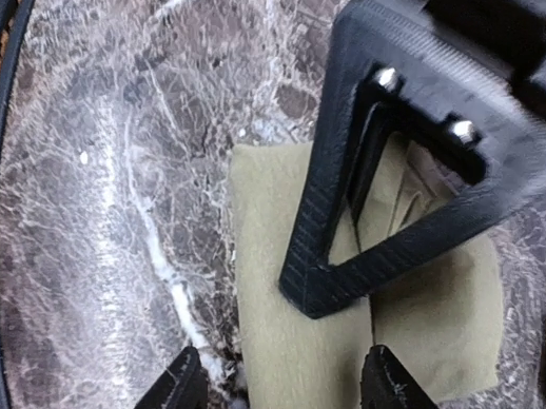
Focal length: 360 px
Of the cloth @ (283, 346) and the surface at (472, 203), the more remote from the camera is the cloth @ (283, 346).
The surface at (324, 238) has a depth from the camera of 93 mm.
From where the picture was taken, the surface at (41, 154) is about 126 mm away.
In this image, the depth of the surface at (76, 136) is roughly 130 mm.
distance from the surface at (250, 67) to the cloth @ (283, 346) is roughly 110 mm
